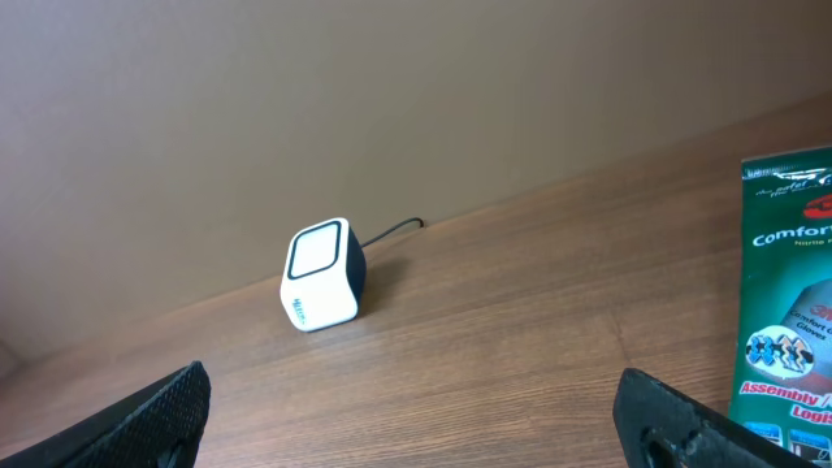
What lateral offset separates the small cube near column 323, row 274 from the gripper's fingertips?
left: 10.5 centimetres
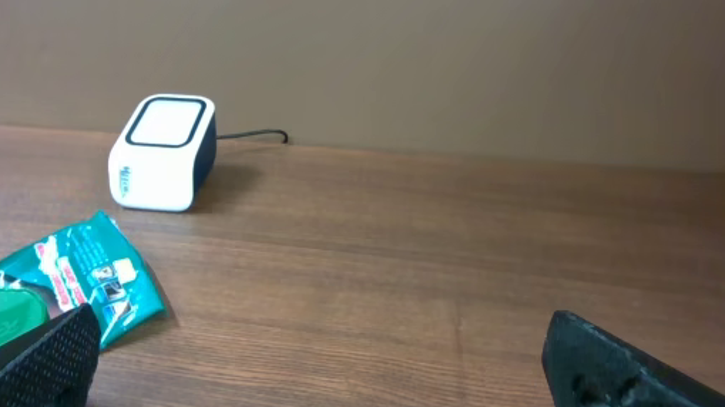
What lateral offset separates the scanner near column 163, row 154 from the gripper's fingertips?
left: 16.1 centimetres
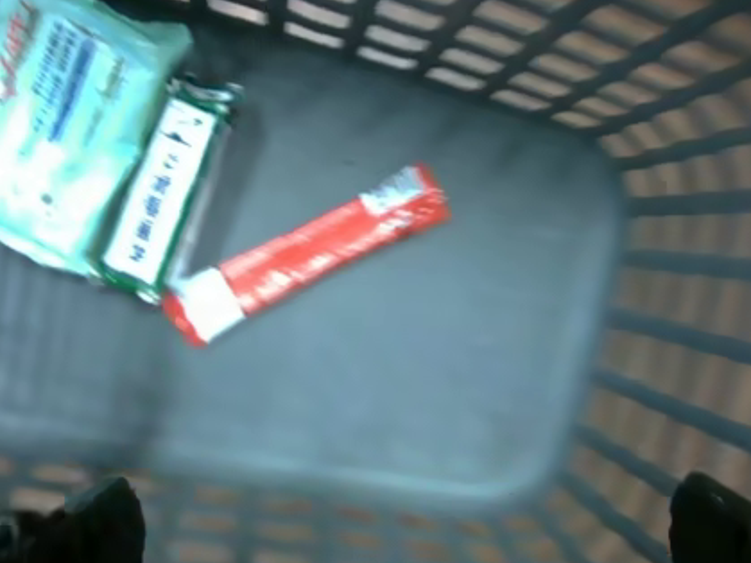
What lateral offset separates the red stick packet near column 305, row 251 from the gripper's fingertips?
left: 5.4 centimetres
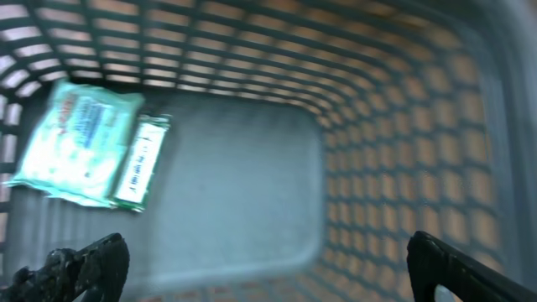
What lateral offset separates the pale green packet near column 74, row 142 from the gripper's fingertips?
left: 19.1 centimetres
